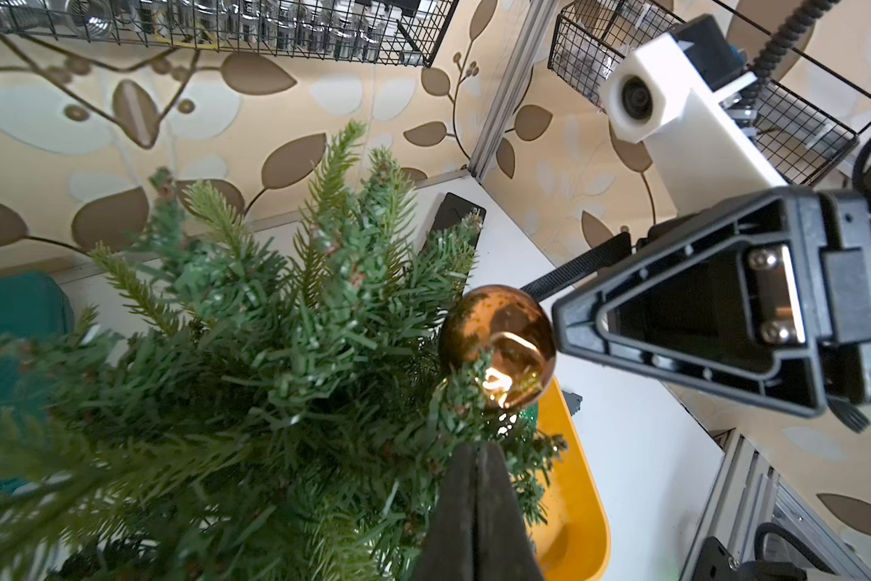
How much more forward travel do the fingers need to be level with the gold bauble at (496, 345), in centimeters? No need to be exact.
Depth-wise, along the approach, the gold bauble at (496, 345) lies in front of the fingers by 3 centimeters.
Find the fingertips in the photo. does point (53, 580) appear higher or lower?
Point (53, 580) is lower in the photo.
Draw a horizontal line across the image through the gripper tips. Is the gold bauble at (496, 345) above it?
Yes.
